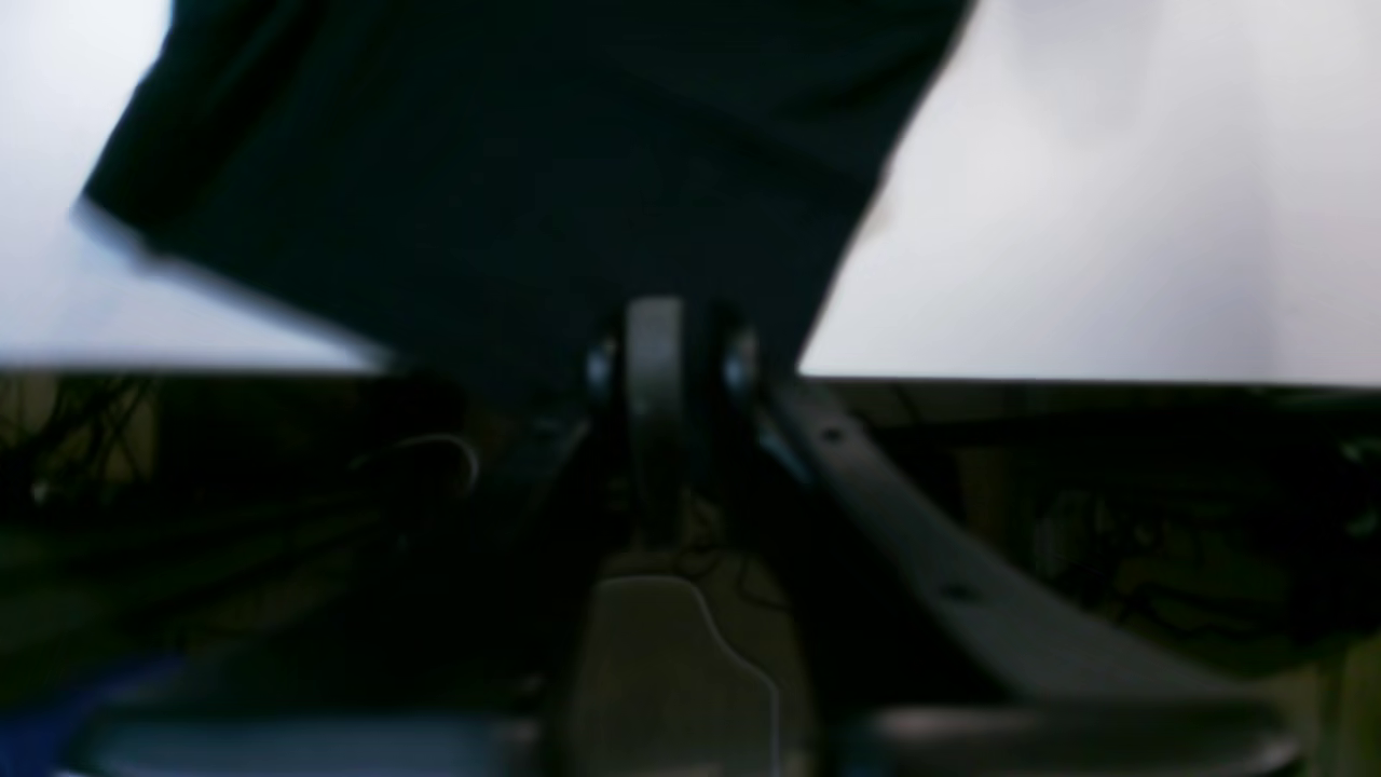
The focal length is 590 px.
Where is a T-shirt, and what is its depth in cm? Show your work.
Location: (462, 168)
Edge pixels: (96, 202), (865, 202)
Apparent span = 865 - 96 = 769 px
Real span ≈ 22.3 cm
Distance = focal length · real span / apparent span = 590 · 22.3 / 769 = 17.1 cm
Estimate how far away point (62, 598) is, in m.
0.202
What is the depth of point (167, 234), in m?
0.155
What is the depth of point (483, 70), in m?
0.180
